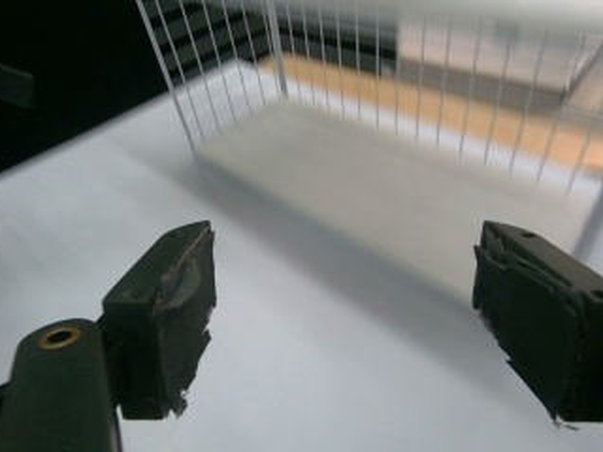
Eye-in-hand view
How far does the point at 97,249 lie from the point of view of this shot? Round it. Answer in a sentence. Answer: Looking through the camera, the point at 97,249 is about 0.40 m away.
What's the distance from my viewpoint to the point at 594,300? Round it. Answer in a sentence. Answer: The z-distance from the camera to the point at 594,300 is 0.06 m.
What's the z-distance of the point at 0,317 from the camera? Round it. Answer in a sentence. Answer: Judging by eye, the point at 0,317 is 0.35 m from the camera.
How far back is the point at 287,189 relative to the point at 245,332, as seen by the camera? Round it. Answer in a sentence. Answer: The distance from the camera to the point at 287,189 exceeds that to the point at 245,332 by 0.09 m.
